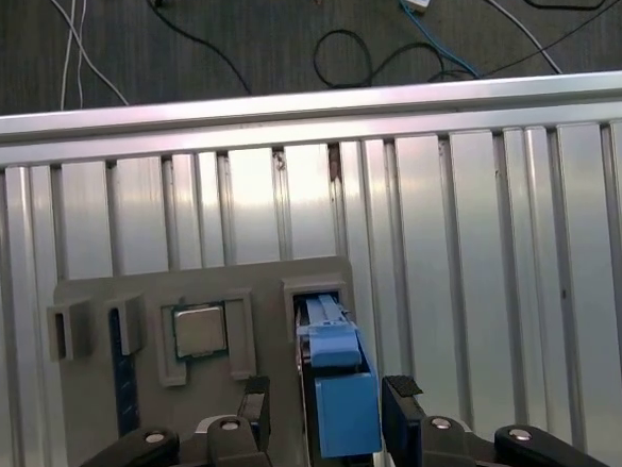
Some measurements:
which is nearer, the spot at 63,383 or the spot at 127,446
That's the spot at 127,446.
Which sits in front relative to the camera, the slatted metal table at 494,270 or the spot at 407,1?
The slatted metal table at 494,270, it seems.
From the camera, how far is the small square processor chip at 199,330? Roughly is fine.
That's 278 mm.
Between the spot at 120,31 and the spot at 22,317, which is further from where the shot was taken?
The spot at 120,31 is deeper.
In this picture, how far from the camera is the spot at 12,371? Roughly is fine.
Roughly 292 mm from the viewpoint.
What is the distance between the small square processor chip at 199,330 and the slatted metal table at 494,270, measured point to point? Roughly is fine.
It's about 211 mm.
